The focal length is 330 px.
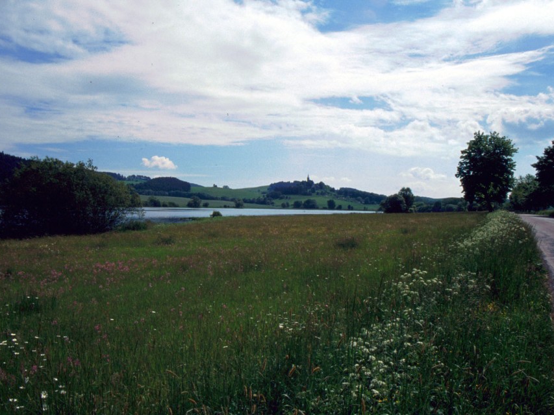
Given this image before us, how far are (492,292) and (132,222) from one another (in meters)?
35.2

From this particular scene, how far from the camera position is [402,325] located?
4025 millimetres

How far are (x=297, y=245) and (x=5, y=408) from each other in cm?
1509

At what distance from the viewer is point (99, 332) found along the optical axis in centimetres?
581

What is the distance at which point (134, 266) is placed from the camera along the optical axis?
13.0 meters

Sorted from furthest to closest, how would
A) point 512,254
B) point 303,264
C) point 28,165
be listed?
point 28,165 → point 303,264 → point 512,254

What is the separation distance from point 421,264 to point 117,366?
301 inches

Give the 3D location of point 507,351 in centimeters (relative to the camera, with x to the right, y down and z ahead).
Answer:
(267, 167, 379)

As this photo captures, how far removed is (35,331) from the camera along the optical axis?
19.6 ft

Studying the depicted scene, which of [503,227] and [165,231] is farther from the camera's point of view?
[165,231]

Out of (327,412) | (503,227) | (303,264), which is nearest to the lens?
(327,412)

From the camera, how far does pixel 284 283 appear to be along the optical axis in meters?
9.19

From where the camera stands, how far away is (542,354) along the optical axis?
13.0 feet

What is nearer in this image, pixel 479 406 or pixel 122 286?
pixel 479 406

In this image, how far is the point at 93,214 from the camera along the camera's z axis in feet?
108

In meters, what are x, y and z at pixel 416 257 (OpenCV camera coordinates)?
(4.54, 1.62, 10.64)

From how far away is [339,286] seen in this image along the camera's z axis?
805 centimetres

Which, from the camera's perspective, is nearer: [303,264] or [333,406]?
[333,406]

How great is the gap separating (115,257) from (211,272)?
650 centimetres

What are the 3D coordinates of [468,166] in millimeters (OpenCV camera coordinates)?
(35587, -7611, 60797)

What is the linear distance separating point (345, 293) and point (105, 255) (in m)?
13.1

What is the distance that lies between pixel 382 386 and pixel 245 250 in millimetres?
13689

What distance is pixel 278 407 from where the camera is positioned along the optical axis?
9.24 ft
